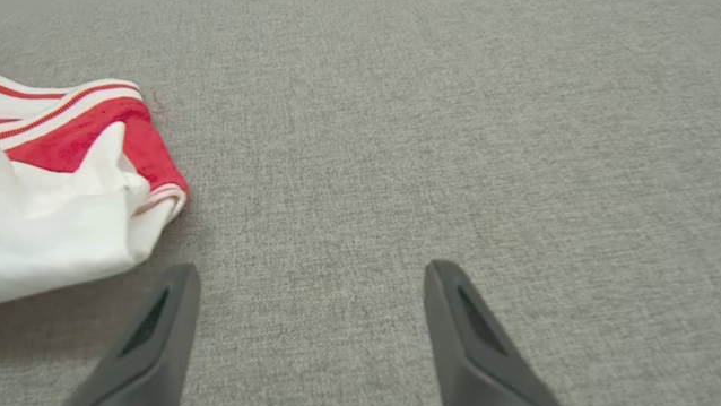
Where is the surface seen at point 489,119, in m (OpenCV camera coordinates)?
(0.046, -0.030, 0.209)

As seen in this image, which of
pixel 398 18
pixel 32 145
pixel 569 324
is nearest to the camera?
pixel 569 324

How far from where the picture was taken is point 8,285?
4.81 inches

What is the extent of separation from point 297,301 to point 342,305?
0.49 inches

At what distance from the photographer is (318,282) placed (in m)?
0.154

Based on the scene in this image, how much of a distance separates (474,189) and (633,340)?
63 millimetres

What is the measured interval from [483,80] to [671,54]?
0.082m

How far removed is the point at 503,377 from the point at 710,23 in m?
0.255

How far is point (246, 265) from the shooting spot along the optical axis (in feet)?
0.520

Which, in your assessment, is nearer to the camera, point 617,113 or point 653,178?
point 653,178

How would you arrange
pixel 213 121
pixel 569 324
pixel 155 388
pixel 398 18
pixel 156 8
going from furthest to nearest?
1. pixel 156 8
2. pixel 398 18
3. pixel 213 121
4. pixel 569 324
5. pixel 155 388

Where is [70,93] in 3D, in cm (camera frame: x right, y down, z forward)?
(-11.1, -4.2, 20.6)

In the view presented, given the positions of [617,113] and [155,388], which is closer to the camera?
[155,388]

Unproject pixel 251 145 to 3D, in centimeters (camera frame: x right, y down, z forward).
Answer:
(-4.0, -2.1, 19.9)

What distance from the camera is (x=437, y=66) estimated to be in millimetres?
237

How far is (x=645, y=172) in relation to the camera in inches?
7.42

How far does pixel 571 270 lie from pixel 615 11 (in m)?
0.170

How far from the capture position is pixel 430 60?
0.240 meters

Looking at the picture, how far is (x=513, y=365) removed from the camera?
0.082 m

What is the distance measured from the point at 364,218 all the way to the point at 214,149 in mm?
64

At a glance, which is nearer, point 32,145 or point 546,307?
point 546,307

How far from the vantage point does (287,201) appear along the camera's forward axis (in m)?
0.177

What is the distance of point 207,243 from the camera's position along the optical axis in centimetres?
16.4
